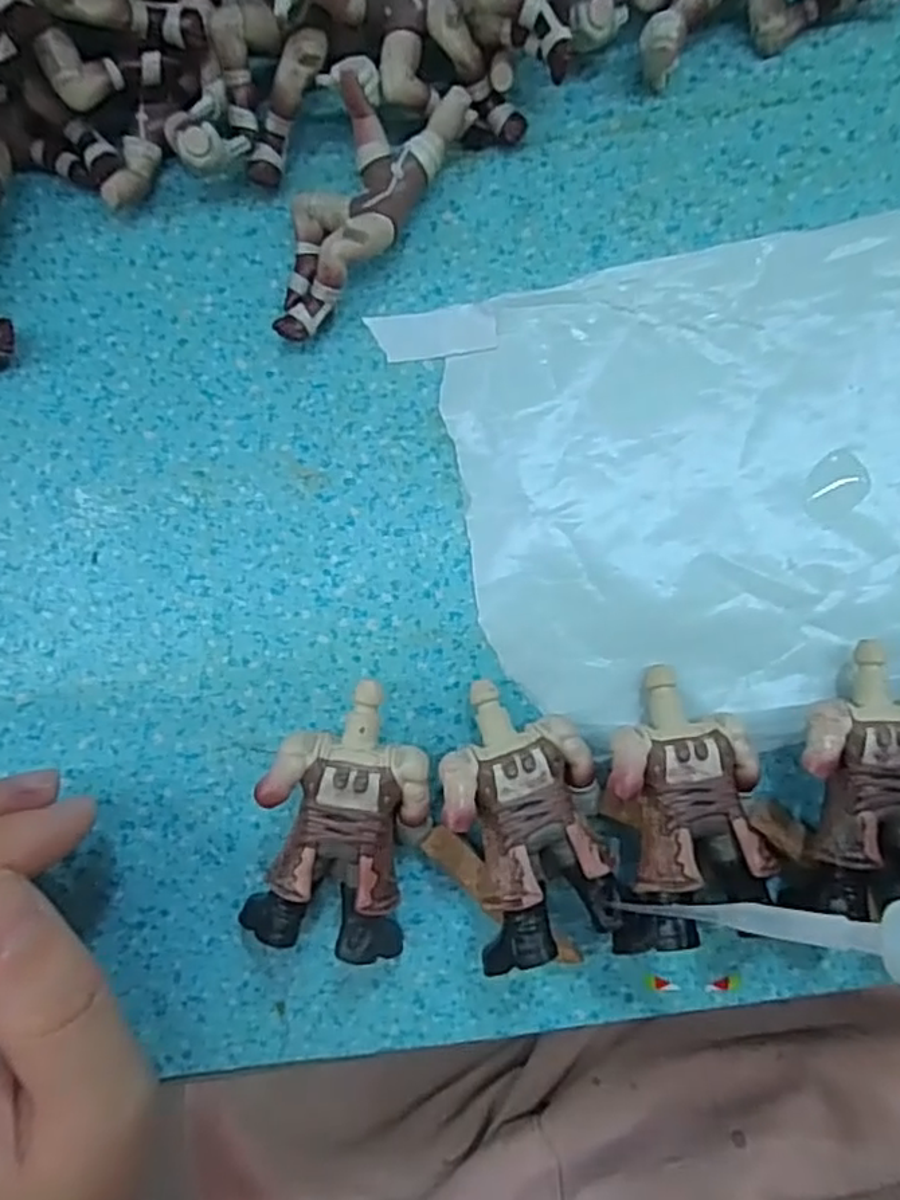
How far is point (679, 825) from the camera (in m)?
0.170
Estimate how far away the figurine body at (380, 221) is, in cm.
18.8
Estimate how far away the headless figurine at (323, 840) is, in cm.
18.3
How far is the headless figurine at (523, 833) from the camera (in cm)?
18.1
